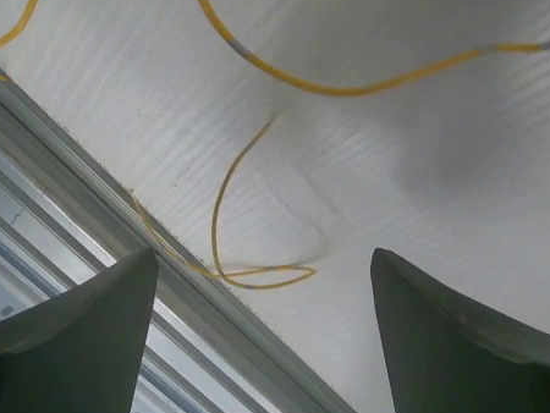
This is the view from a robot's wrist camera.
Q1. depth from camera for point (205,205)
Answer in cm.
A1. It's 20.4 centimetres away.

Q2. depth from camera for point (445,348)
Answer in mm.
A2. Close to 91 millimetres.

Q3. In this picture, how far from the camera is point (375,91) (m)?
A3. 0.155 metres or so.

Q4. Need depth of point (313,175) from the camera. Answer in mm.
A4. Roughly 179 millimetres.

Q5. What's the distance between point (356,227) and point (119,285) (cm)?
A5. That's roughly 10.0 centimetres.

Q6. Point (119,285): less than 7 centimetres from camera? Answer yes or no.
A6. no

